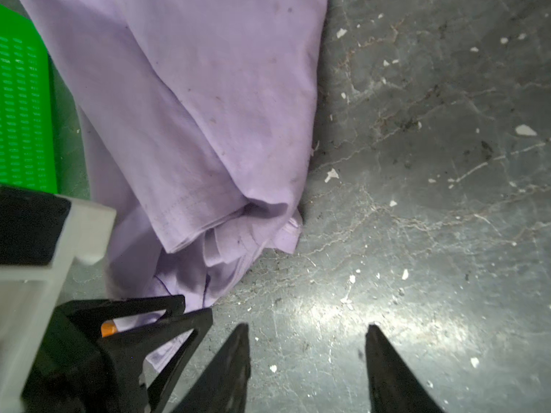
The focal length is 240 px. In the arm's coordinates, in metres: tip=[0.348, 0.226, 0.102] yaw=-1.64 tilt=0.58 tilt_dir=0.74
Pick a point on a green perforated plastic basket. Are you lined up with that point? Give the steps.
Green perforated plastic basket: pixel (25, 127)
Spot straight below the gripper: (359, 261)
Gap right in the picture ≈ -0.394 m
Gap up in the picture ≈ 0.114 m
Picture right, in the arm's axes = (cos(yaw), sin(yaw)) = (cos(-1.64), sin(-1.64)) = (-0.069, -0.998)
Picture up, in the arm's axes = (-sin(yaw), cos(yaw)) = (0.998, -0.069)
Move = gap right × picture right + gap up × picture up = -0.394 × (-0.069, -0.998) + 0.114 × (0.998, -0.069) = (0.141, 0.385) m
Target = tip + move = (0.348, 0.226) + (0.141, 0.385) = (0.489, 0.611) m
Length of the move = √(0.141² + 0.385²) = 0.410 m
Lined up (within 0.02 m)? 0.410 ≥ 0.02, so no
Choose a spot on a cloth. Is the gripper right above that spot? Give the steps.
Cloth: pixel (185, 59)
Spot straight below the gripper: (359, 261)
Gap right in the picture ≈ -0.112 m
Gap up in the picture ≈ 0.134 m
Picture right, in the arm's axes = (cos(yaw), sin(yaw)) = (cos(-1.64), sin(-1.64)) = (-0.069, -0.998)
Picture up, in the arm's axes = (-sin(yaw), cos(yaw)) = (0.998, -0.069)
Move = gap right × picture right + gap up × picture up = -0.112 × (-0.069, -0.998) + 0.134 × (0.998, -0.069) = (0.141, 0.103) m
Target = tip + move = (0.348, 0.226) + (0.141, 0.103) = (0.489, 0.329) m
Length of the move = √(0.141² + 0.103²) = 0.175 m
Lined up (within 0.02 m)? 0.175 ≥ 0.02, so no
